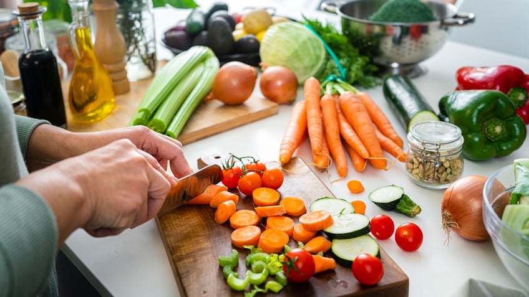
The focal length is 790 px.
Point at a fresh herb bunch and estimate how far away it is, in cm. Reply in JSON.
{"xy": [345, 56], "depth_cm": 149.1}
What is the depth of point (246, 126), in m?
1.35
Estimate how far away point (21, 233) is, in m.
0.80
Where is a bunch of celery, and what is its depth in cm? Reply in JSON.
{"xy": [177, 91], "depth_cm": 134.2}
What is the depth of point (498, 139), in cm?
117.6
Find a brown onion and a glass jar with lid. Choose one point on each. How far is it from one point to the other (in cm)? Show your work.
Brown onion: at (465, 208), depth ≈ 99.4 cm
Glass jar with lid: at (434, 154), depth ≈ 109.9 cm
Difference across the image ≈ 7.0 cm
Depth difference = 109.9 - 99.4 = 10.5 cm
Total distance = √(difference across the image² + depth difference²) = √(7.0² + 10.5²) = 12.6 cm
